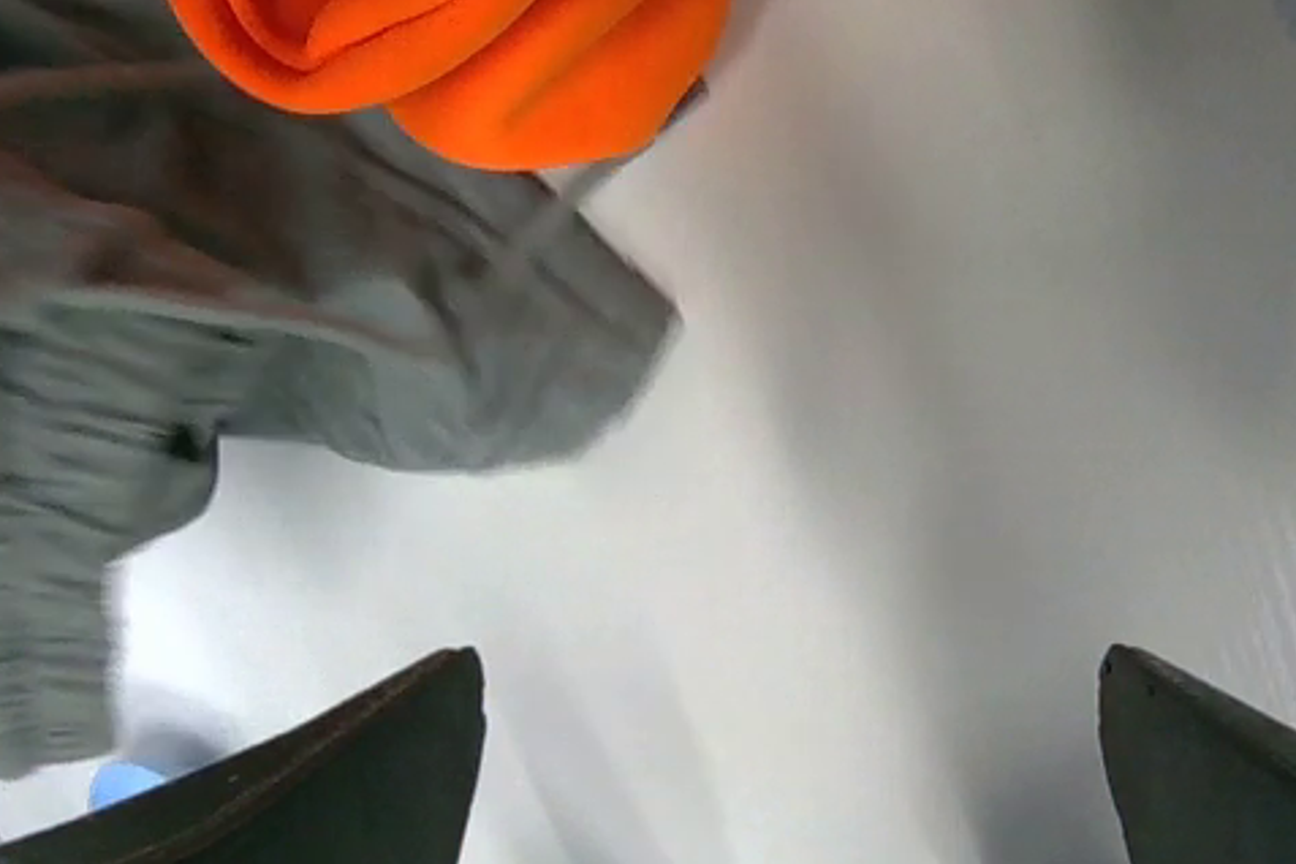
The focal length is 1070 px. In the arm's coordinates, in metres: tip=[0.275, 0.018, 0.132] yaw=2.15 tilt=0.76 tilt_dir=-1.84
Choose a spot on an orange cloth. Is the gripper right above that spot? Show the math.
Orange cloth: at (528, 23)
Spot straight below the gripper: (1075, 466)
Offset right in the picture ~ -0.096 m
Offset up in the picture ~ 0.094 m
Picture right, in the arm's axes = (cos(yaw), sin(yaw)) = (cos(2.15), sin(2.15)) = (-0.547, 0.837)
Picture up, in the arm's axes = (-sin(yaw), cos(yaw)) = (-0.837, -0.547)
Move = offset right * picture right + offset up * picture up = -0.096 * (-0.547, 0.837) + 0.094 * (-0.837, -0.547) = (-0.026, -0.132) m
Goal = tip + move = (0.275, 0.018) + (-0.026, -0.132) = (0.249, -0.114) m
Length of the move = sqrt((-0.026)**2 + (-0.132)**2) = 0.135 m
Lined up (within 0.02 m)? 0.135 >= 0.02, so no
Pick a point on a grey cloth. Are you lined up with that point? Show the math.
Grey cloth: at (468, 286)
Spot straight below the gripper: (1075, 466)
Offset right in the picture ~ -0.182 m
Offset up in the picture ~ 0.033 m
Picture right, in the arm's axes = (cos(yaw), sin(yaw)) = (cos(2.15), sin(2.15)) = (-0.547, 0.837)
Picture up, in the arm's axes = (-sin(yaw), cos(yaw)) = (-0.837, -0.547)
Move = offset right * picture right + offset up * picture up = -0.182 * (-0.547, 0.837) + 0.033 * (-0.837, -0.547) = (0.072, -0.170) m
Goal = tip + move = (0.275, 0.018) + (0.072, -0.170) = (0.347, -0.152) m
Length of the move = sqrt(0.072**2 + (-0.170)**2) = 0.185 m
Lined up (within 0.02 m)? 0.185 >= 0.02, so no
